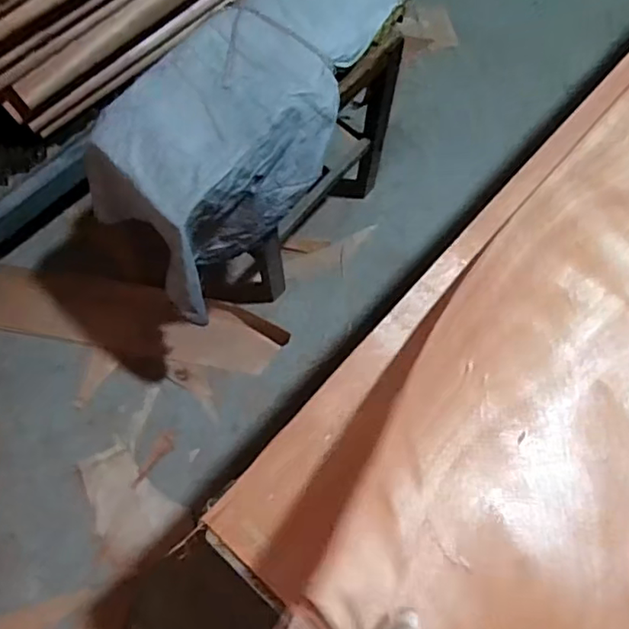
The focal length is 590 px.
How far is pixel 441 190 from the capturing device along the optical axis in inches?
48.16

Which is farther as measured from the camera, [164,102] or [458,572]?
[164,102]

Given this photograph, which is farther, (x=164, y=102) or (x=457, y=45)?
(x=457, y=45)

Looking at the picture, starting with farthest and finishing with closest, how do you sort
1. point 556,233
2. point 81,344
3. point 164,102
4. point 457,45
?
point 457,45 > point 81,344 > point 164,102 > point 556,233

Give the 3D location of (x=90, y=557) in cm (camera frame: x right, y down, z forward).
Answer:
(-39.2, 42.5, 100.7)

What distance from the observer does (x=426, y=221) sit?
122.5 centimetres

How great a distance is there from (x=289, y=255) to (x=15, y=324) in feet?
1.79

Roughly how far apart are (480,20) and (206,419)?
3.727 feet

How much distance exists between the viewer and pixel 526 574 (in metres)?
0.50

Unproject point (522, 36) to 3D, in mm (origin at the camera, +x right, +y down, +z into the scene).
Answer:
(469, -627, 1348)

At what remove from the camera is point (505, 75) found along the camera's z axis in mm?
1292

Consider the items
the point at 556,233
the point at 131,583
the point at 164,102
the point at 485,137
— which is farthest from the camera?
the point at 485,137

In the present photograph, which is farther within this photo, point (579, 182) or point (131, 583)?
point (131, 583)

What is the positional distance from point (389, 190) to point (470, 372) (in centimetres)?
77.0

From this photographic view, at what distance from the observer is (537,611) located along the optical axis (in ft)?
1.59

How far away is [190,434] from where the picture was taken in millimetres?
1048

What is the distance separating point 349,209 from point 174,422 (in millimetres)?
559

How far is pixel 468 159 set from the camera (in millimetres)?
1215

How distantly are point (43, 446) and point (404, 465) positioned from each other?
33.40 inches

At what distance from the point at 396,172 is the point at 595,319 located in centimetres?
75.0

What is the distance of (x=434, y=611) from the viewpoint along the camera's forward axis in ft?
1.55

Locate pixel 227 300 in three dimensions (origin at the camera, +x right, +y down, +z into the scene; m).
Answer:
(-0.169, -0.026, 1.134)

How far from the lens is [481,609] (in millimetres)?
485
